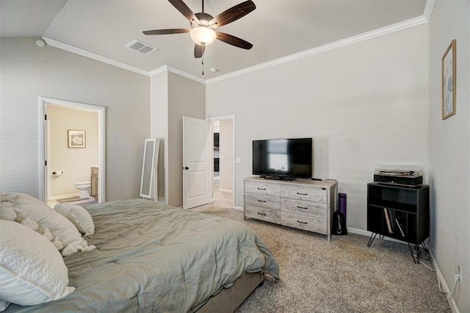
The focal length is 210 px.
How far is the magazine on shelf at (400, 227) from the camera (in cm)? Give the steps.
Endpoints: (397, 216), (404, 237)
Actual size ≈ 26.2 cm
Size in pixels = √((404 - 397)² + (237 - 216)²) = 22 px
Distance from the camera = focal length · actual size / size in pixels = 210 · 26.2 / 22 = 250.1 cm
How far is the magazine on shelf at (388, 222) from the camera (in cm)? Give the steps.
Endpoints: (386, 208), (391, 233)
Actual size ≈ 32.4 cm
Size in pixels = √((391 - 386)² + (233 - 208)²) = 25 px
Distance from the camera = focal length · actual size / size in pixels = 210 · 32.4 / 25 = 272.2 cm
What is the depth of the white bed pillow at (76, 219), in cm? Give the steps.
Endpoints: (58, 203), (93, 233)
Actual size ≈ 35.6 cm
Size in pixels = √((93 - 58)² + (233 - 203)²) = 46 px
Distance from the camera = focal length · actual size / size in pixels = 210 · 35.6 / 46 = 162.5 cm
